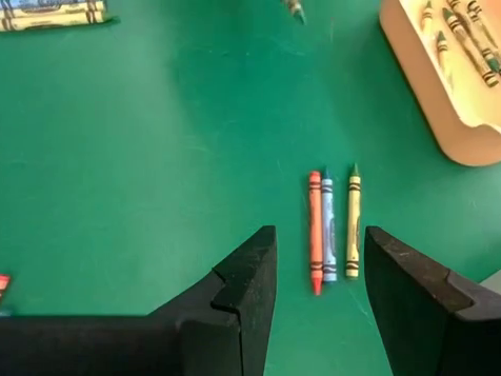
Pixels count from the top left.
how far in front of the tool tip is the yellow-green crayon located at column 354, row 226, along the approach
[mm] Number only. 138
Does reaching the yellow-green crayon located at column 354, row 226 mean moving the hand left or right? right
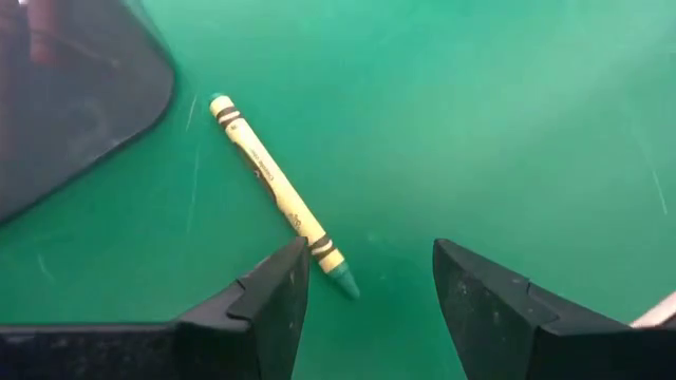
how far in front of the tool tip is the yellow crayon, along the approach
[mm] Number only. 23
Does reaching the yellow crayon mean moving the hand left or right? left
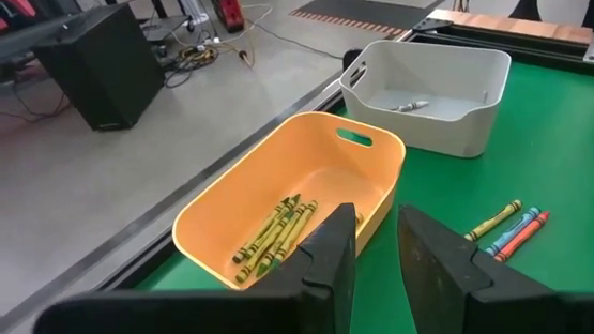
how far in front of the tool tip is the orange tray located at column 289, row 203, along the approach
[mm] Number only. 253
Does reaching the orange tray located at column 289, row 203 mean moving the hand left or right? left
